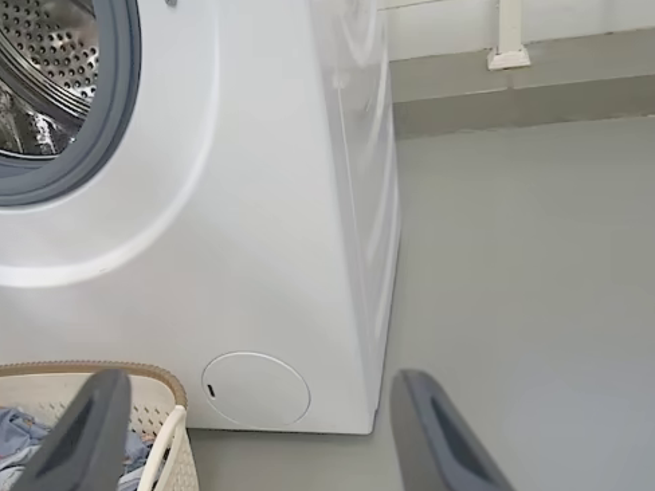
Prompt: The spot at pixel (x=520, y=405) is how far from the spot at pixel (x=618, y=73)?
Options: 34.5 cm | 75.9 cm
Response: 75.9 cm

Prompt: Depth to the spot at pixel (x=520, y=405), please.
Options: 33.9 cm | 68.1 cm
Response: 68.1 cm

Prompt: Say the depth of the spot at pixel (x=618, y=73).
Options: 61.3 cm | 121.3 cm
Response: 121.3 cm

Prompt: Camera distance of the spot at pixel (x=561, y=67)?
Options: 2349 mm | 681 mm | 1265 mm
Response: 1265 mm

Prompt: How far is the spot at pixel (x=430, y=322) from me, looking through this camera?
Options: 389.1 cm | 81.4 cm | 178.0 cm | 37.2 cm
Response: 81.4 cm

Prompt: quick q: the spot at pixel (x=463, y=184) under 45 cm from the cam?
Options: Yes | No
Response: No

